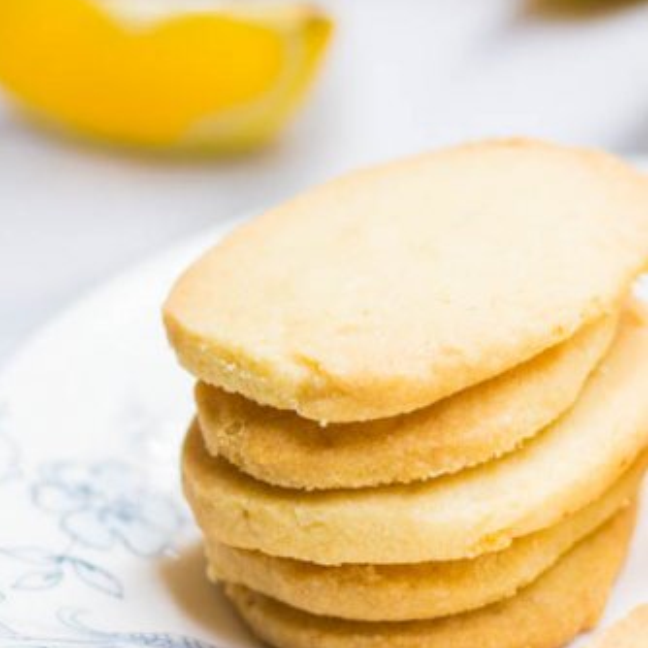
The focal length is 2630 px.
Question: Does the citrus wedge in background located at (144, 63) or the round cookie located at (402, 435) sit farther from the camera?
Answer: The citrus wedge in background is further.

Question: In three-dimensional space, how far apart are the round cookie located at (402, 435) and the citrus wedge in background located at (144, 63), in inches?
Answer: Estimated: 7.6 in.

